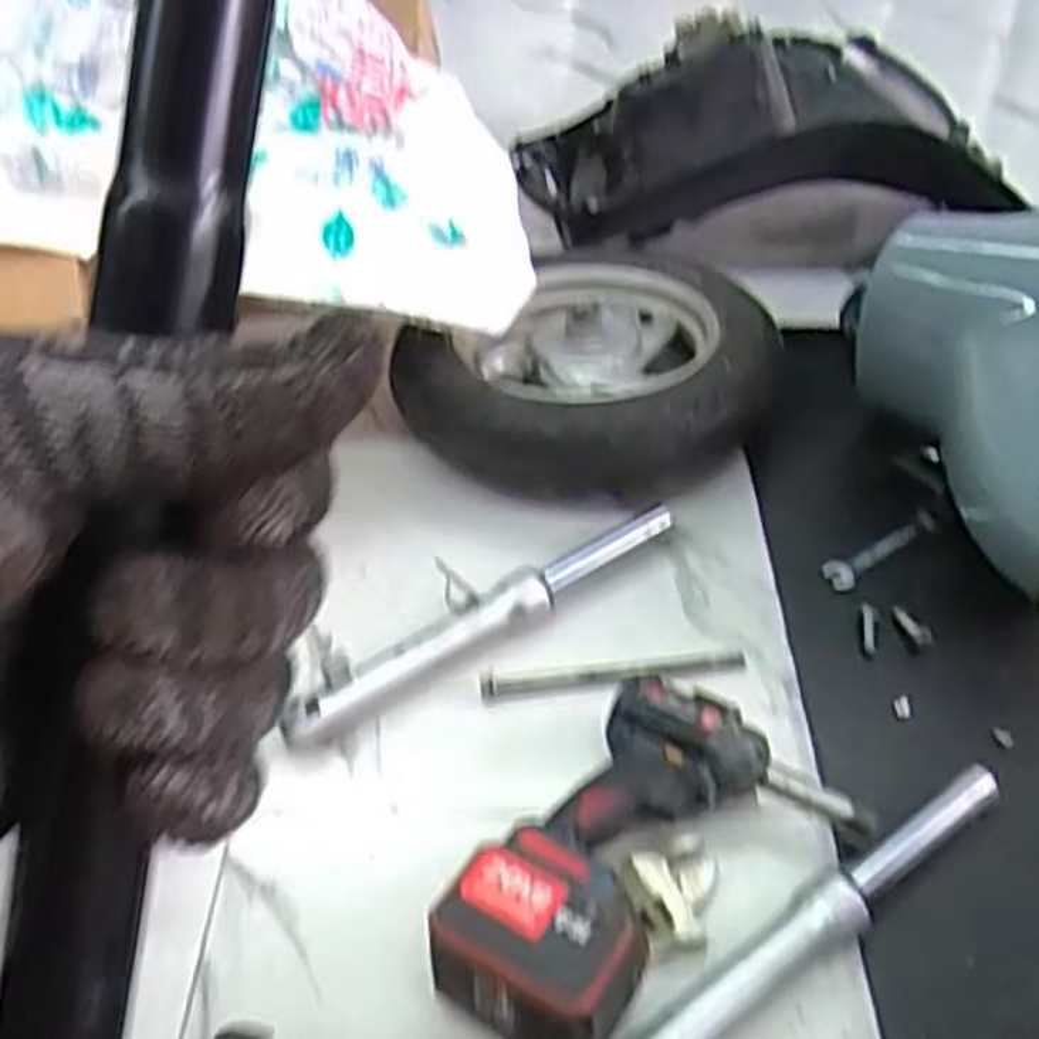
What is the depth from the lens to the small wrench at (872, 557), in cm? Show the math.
Opposite edges: (827, 582), (937, 521)
Physical span parallel to the image plane ≈ 11.1 cm
Span in the image = sqrt((937 - 827)^2 + (582 - 521)^2) = 126 px
Focal length ≈ 1050 px
Distance from the camera = focal length * physical span / span in the image = 1050 * 11.1 / 126 = 92.5 cm
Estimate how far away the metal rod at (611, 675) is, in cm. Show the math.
Opposite edges: (480, 687), (744, 662)
Physical span parallel to the image plane ≈ 21.5 cm
Span in the image = sqrt((744 - 480)^2 + (687 - 662)^2) = 265 px
Distance from the camera = focal length * physical span / span in the image = 1050 * 21.5 / 265 = 85.2 cm
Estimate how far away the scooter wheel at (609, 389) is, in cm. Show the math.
Opposite edges: (389, 366), (782, 366)
Physical span parallel to the image plane ≈ 40.6 cm
Span in the image = 782 - 389 = 393 px
Distance from the camera = focal length * physical span / span in the image = 1050 * 40.6 / 393 = 108.5 cm
